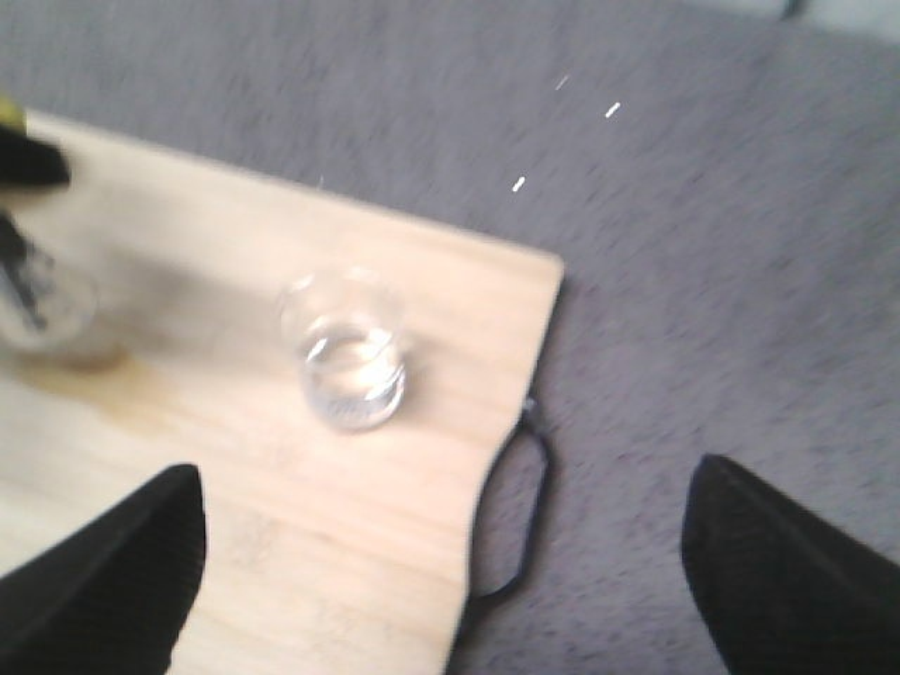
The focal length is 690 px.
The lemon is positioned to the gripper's left.
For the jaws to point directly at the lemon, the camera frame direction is up.
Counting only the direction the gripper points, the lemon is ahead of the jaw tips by 27 cm.
